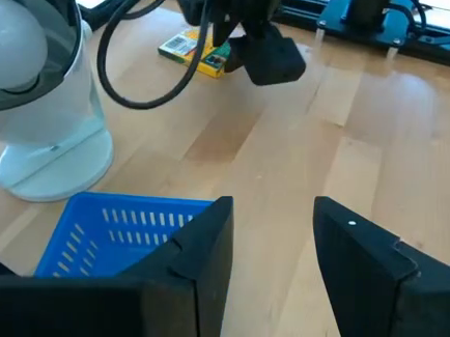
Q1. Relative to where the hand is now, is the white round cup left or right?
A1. Left.

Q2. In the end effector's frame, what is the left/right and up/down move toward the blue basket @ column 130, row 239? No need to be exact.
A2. 10 centimetres left; 10 centimetres down.

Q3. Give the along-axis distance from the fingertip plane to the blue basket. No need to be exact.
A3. 13 centimetres.

